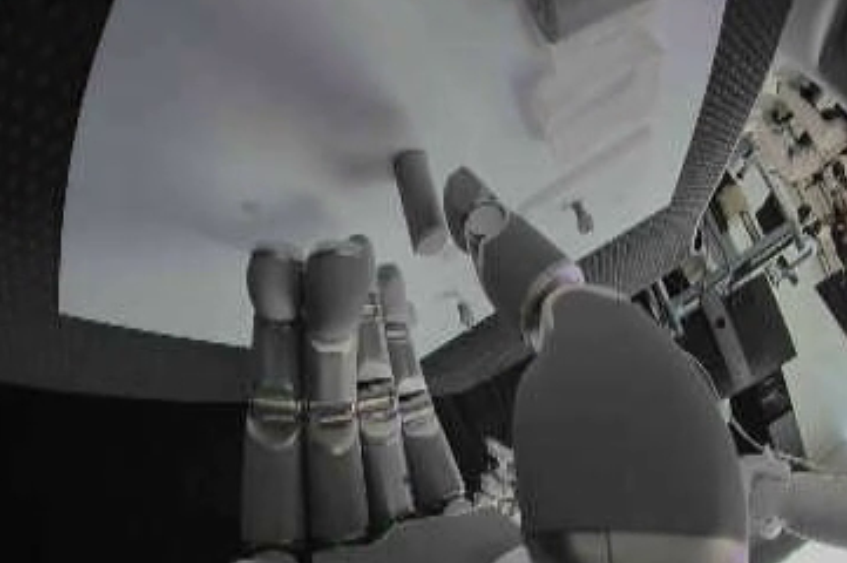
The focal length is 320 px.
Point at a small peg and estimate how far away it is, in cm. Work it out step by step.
Location: (421, 200)
Edge pixels: (405, 150), (434, 254)
Size in pixels = √((434 - 405)² + (254 - 150)²) = 108 px
Physical size ≈ 4.3 cm
Depth = focal length · physical size / size in pixels = 320 · 4.3 / 108 = 12.7 cm
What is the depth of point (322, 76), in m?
0.091
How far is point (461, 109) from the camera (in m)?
0.133
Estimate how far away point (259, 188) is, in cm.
11.2
